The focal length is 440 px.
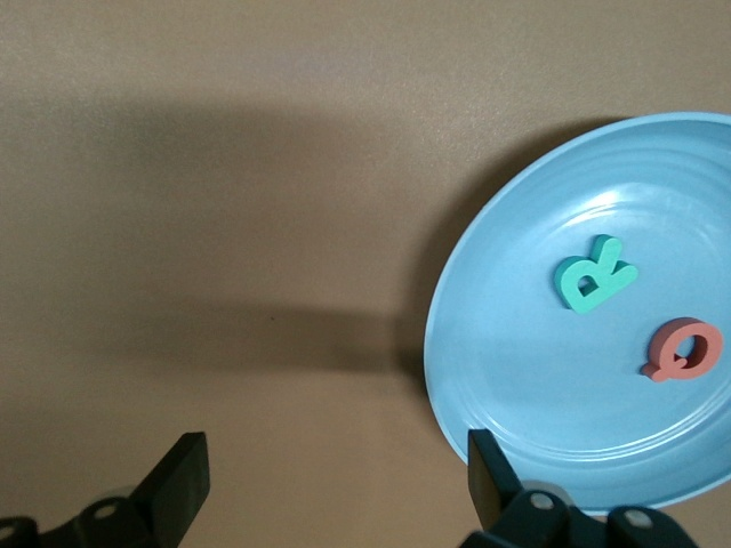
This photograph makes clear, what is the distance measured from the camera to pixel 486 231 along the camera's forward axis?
0.616ft

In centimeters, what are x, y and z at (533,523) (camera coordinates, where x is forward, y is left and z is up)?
(9.6, -3.6, -5.4)

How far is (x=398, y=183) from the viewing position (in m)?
0.198

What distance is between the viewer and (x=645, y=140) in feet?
0.598

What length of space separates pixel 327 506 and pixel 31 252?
0.656 ft

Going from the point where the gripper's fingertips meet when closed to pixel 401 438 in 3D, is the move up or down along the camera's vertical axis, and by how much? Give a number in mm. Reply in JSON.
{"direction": "down", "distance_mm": 29}

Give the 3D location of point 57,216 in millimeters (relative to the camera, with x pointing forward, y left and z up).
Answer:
(196, 139, 27)

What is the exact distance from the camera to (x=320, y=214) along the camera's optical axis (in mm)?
201

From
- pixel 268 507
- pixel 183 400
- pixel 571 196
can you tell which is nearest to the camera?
pixel 571 196

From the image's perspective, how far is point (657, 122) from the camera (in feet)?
0.555

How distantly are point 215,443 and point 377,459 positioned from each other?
8.8 centimetres

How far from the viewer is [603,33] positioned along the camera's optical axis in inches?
7.21

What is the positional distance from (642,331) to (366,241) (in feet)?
0.479

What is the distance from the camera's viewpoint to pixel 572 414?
0.232 metres

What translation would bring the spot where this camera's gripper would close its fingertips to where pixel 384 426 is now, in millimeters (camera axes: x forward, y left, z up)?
(73, -19, -21)

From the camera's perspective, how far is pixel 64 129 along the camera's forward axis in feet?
0.609

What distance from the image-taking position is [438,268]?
211 mm

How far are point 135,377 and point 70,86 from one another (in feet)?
0.446

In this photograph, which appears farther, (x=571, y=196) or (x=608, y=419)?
(x=608, y=419)

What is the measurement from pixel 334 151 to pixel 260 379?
11.9 cm

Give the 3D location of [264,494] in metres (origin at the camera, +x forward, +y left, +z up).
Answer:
(0.247, 0.058, -0.123)

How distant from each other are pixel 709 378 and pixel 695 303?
4.4 cm

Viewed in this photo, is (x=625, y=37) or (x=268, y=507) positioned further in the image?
(x=268, y=507)

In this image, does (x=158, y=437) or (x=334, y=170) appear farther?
(x=158, y=437)

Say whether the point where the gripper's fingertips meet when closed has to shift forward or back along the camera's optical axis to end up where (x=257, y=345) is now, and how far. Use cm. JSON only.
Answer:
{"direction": "forward", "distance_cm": 5.5}

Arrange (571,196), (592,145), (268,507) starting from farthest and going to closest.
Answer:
(268,507) > (571,196) > (592,145)

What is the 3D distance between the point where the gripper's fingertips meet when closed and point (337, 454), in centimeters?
8.6
